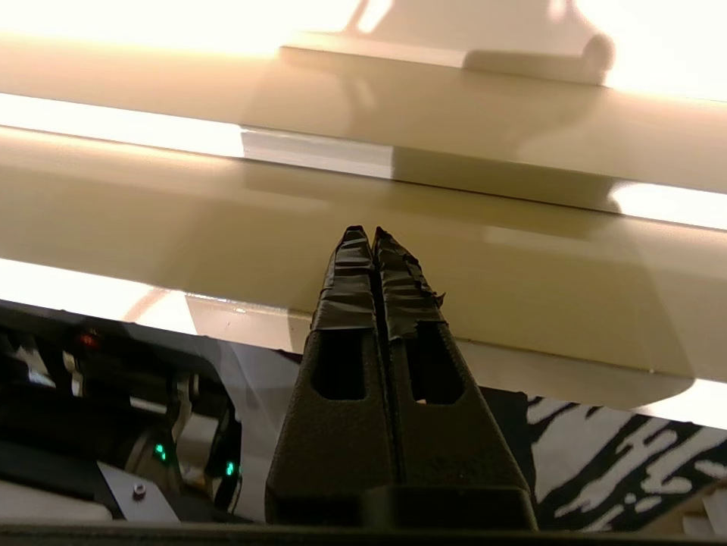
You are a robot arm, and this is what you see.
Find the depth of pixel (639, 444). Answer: I'd say 90.4 cm.
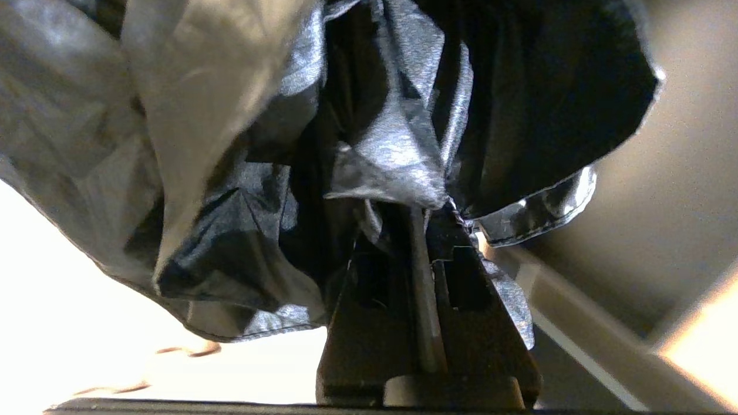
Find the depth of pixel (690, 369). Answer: I'd say 38.6 cm.
